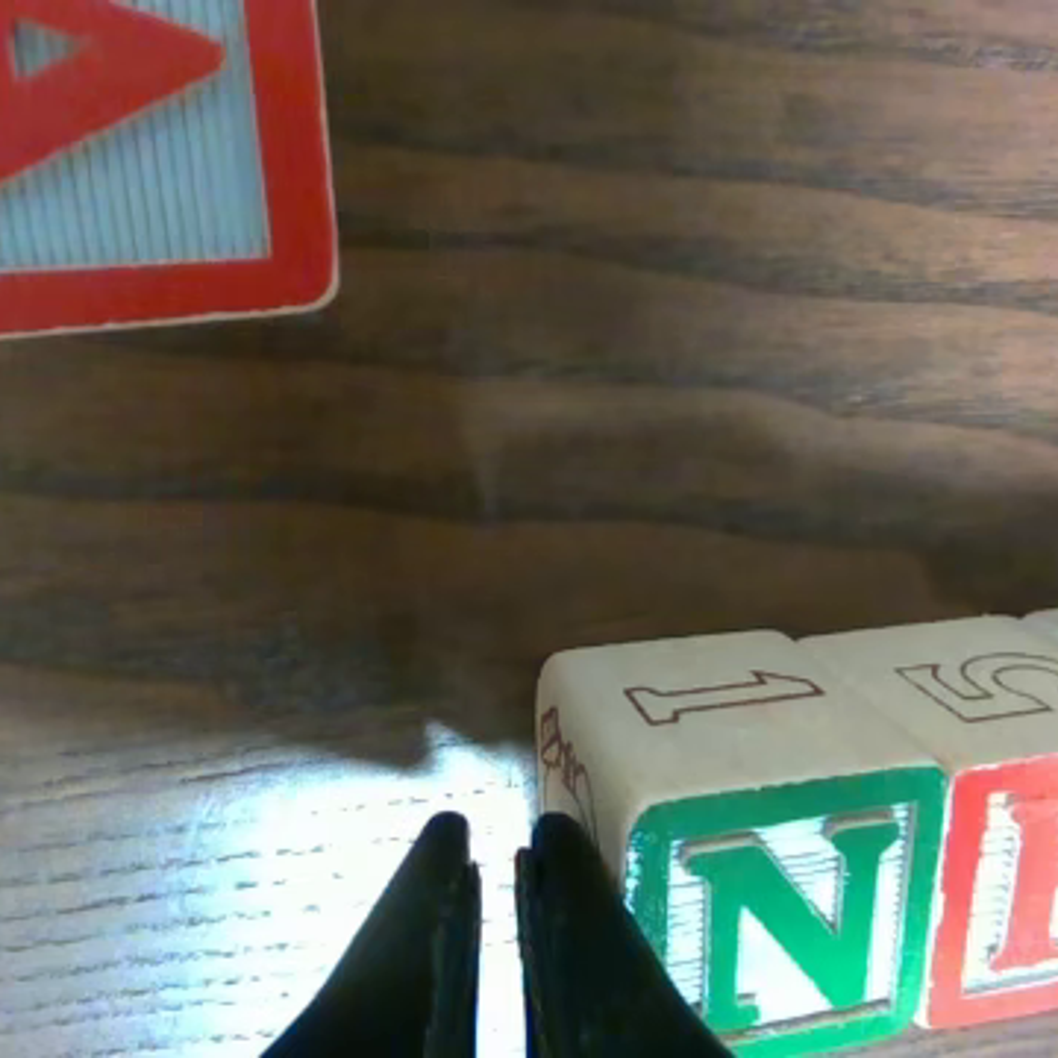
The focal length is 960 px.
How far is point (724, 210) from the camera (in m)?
0.095
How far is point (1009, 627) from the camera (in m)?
0.111
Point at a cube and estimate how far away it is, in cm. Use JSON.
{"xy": [750, 792], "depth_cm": 8.0}
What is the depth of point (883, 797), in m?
0.082
